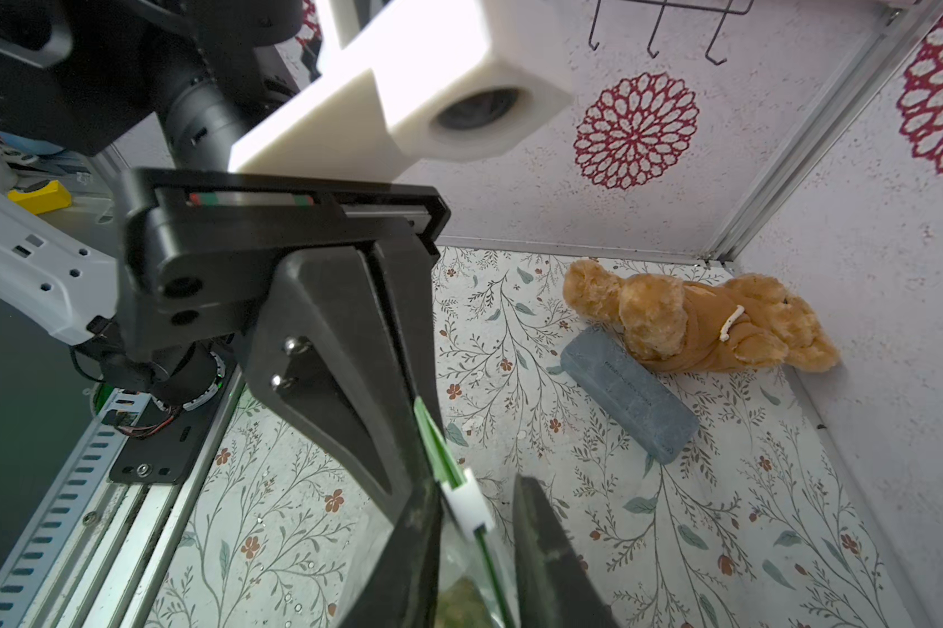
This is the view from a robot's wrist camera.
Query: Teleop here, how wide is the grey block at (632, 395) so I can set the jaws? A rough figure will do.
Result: 7cm
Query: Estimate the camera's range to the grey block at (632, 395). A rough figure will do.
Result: 44cm
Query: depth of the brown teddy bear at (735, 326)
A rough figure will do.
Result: 43cm
